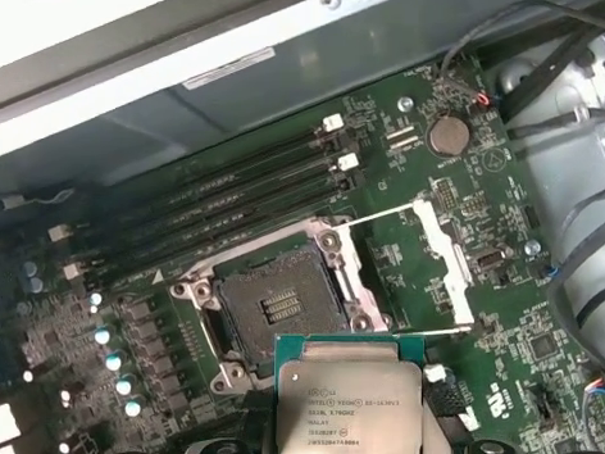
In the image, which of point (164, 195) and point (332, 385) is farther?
point (164, 195)

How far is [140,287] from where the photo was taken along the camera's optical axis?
27.5cm

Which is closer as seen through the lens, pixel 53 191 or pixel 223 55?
pixel 223 55

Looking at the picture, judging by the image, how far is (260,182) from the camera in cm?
26.8

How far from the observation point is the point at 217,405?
0.910ft

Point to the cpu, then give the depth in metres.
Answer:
[350,418], 0.147 metres

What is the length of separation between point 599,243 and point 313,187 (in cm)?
13.6

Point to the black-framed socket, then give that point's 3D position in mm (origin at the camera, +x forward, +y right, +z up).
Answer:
(274, 305), at (271, -14, -42)

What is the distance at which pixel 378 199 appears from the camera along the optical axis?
26.8 centimetres

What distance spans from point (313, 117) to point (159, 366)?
0.154m

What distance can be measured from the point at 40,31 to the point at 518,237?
295mm

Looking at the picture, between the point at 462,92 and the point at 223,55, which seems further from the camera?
the point at 462,92

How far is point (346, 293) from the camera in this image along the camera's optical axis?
0.263 meters

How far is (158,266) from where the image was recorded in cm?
27.4

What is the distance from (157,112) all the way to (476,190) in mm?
170

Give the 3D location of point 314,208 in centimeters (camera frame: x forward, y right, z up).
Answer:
(26.8, 0.7, 1.0)

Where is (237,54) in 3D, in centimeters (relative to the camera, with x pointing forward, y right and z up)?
(11.8, -1.5, 4.0)

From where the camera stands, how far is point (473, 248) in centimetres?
26.8

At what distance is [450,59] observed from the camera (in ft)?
0.773

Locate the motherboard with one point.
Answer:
(513,327)
